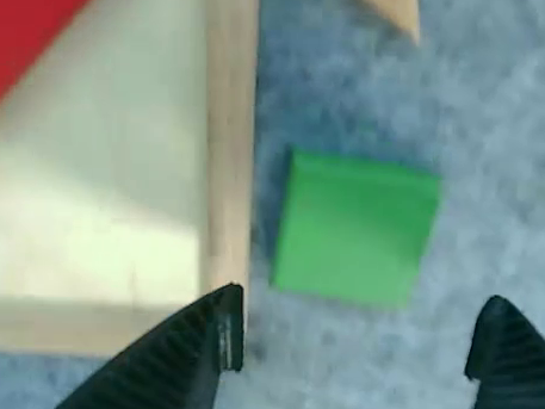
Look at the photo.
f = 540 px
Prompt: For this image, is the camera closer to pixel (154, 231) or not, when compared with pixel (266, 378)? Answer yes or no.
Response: Yes

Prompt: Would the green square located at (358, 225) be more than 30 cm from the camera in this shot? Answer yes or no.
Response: No

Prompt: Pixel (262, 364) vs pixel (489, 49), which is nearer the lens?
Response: pixel (489, 49)

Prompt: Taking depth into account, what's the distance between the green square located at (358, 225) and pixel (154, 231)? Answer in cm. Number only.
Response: 5.2

